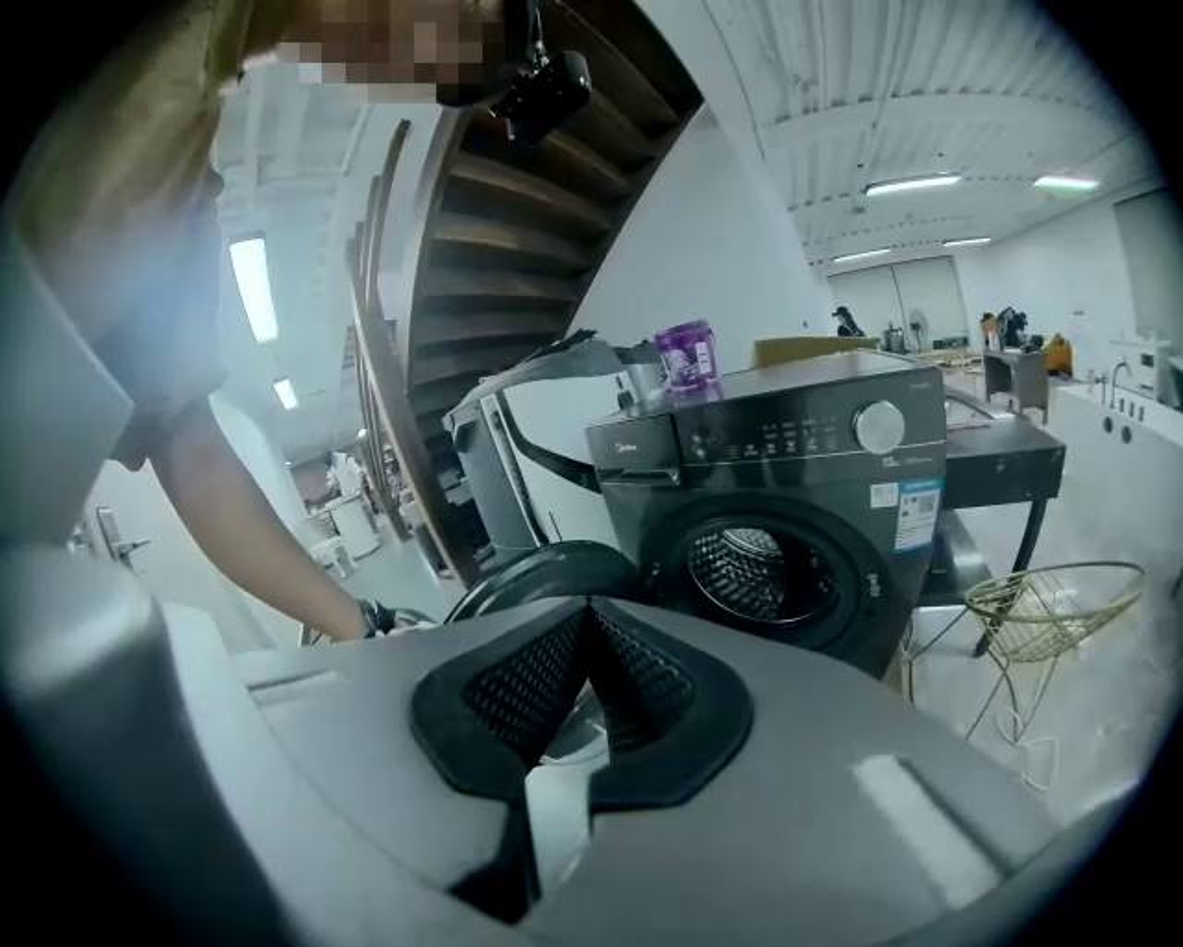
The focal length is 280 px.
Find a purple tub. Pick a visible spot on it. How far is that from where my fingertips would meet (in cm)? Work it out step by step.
Where the fingertips would meet: pixel (577, 592), depth ≈ 10.7 cm
Purple tub: pixel (682, 356), depth ≈ 70.3 cm
Ahead = object depth − fingertip depth = 70.3 − 10.7 = 59.6 cm
Right of the fingertips ≈ 24.3 cm
Down from the fingertips ≈ -33.3 cm
Total distance = √(ahead² + right² + down²) = √(59.6² + 24.3² + (-33.3)²) = 72.5 cm
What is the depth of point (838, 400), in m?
0.277
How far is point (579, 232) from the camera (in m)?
1.442
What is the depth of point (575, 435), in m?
0.809
